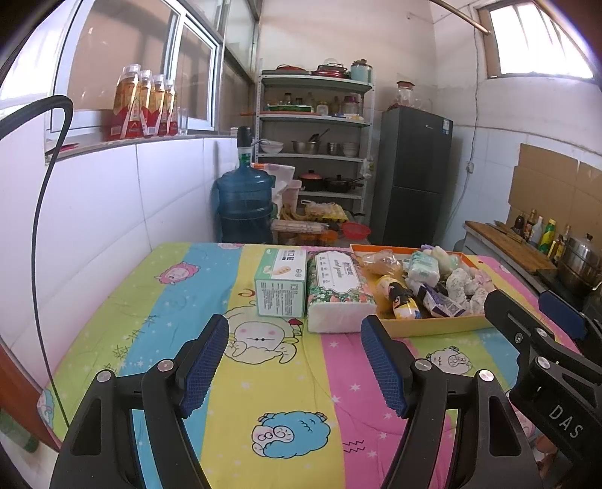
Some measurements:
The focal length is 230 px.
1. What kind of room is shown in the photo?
Kitchen
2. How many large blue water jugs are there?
Just one
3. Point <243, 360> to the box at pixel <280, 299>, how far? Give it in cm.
About 9.5 cm
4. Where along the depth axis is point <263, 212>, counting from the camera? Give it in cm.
About 106.5 cm
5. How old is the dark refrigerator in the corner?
Can't tell from the photo
